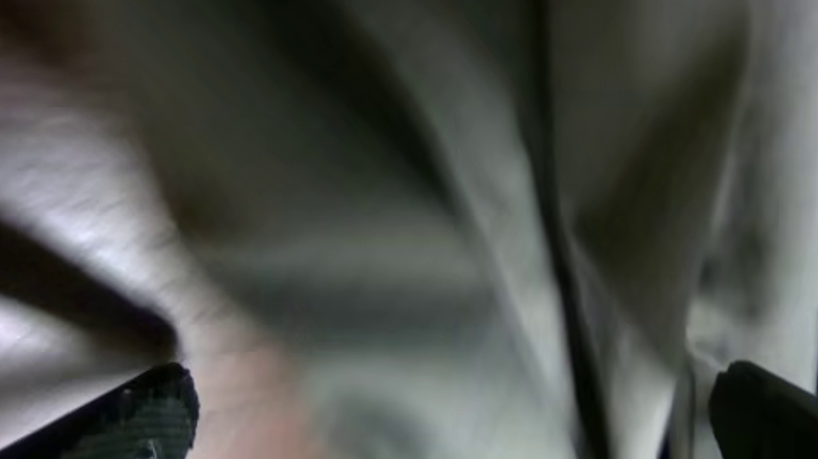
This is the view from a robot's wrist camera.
> how far from the cloth at (541,119) are the gripper tips right now
(A) 27.0 centimetres
(B) 6.9 centimetres
(C) 13.7 centimetres
(D) 3.5 centimetres
B
